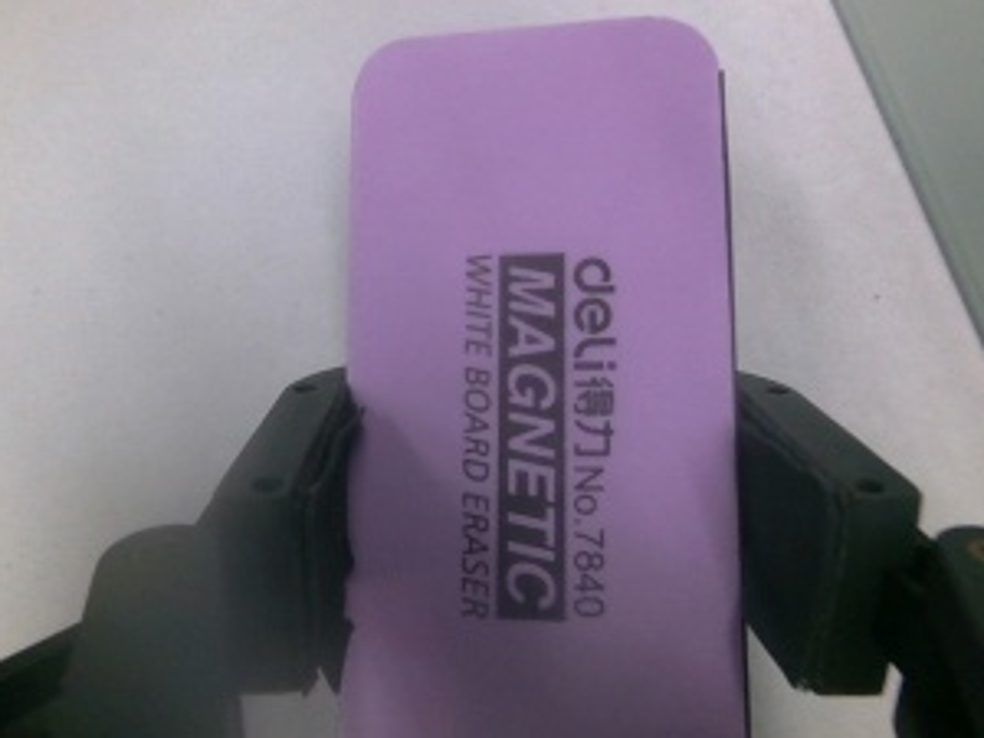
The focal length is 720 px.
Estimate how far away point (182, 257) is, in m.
0.13
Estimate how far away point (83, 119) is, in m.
0.14
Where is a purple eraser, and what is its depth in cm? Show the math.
Position in the image: (549, 651)
Opposite edges: (355, 395), (733, 395)
Size in pixels = 733 - 355 = 378 px
True size ≈ 4.3 cm
Distance = focal length · true size / size in pixels = 720 · 4.3 / 378 = 8.2 cm
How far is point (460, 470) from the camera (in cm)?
8.0
